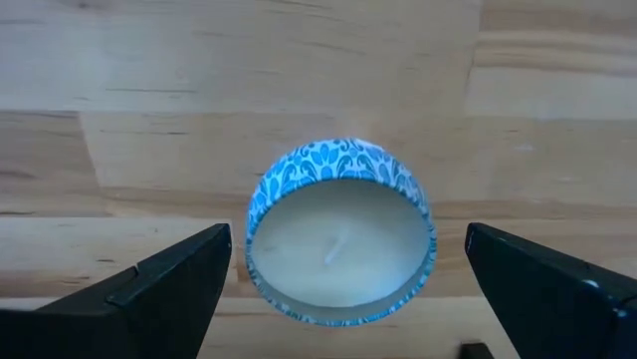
What is the distance between the camera and the small blue-and-white candle cup at x=341, y=229?
a) 1.9 in b) 4.2 in c) 2.8 in d) 6.3 in
-> b)
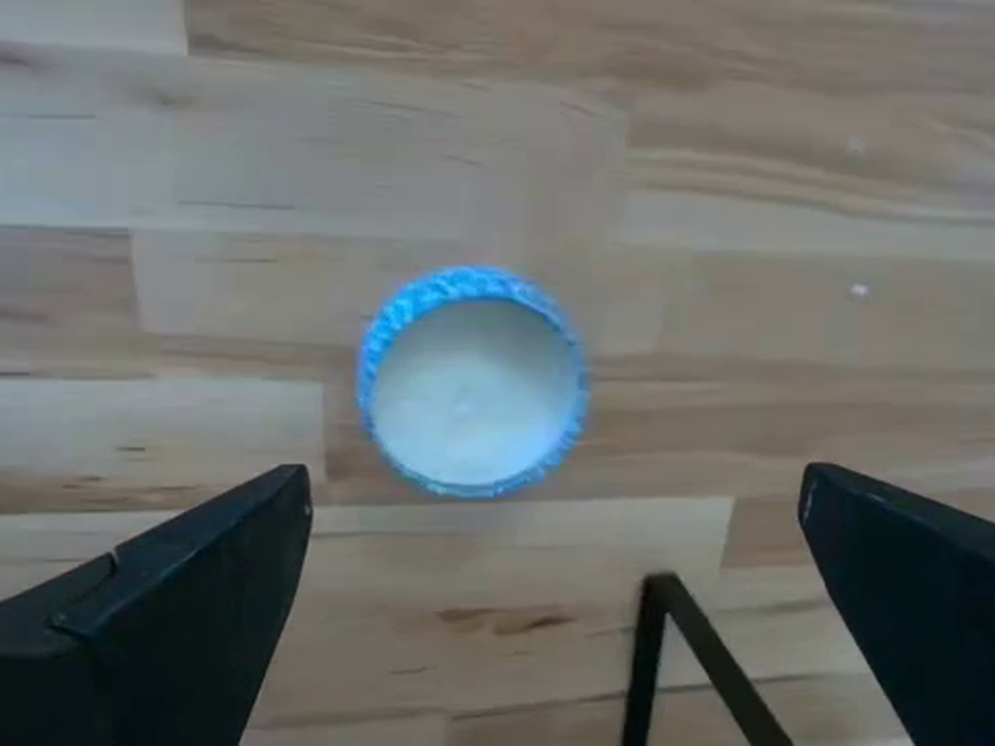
What is the distance between the camera and the small blue-and-white candle cup at x=473, y=386?
a) 13.8 in b) 7.4 in
-> b)
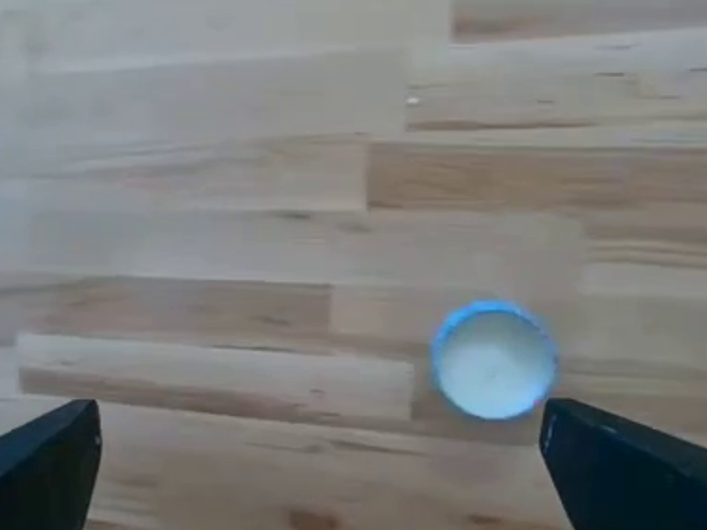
What is the distance between the camera and the small blue-and-white candle cup at x=495, y=362?
a) 12.5 in b) 23.5 in c) 44.2 in
-> a)
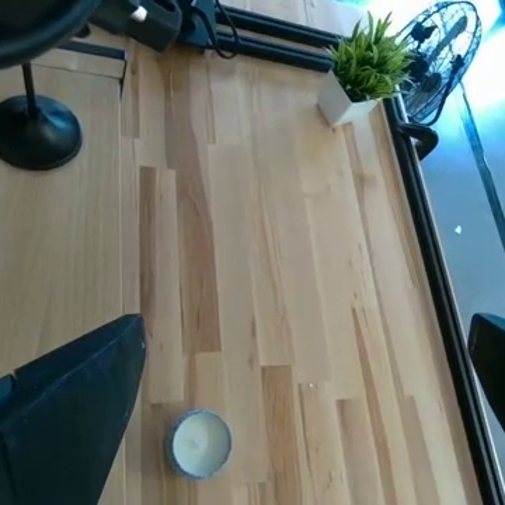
What is the distance between the camera and the small blue-and-white candle cup at x=198, y=443?
a) 17.2 in b) 11.0 in
-> a)
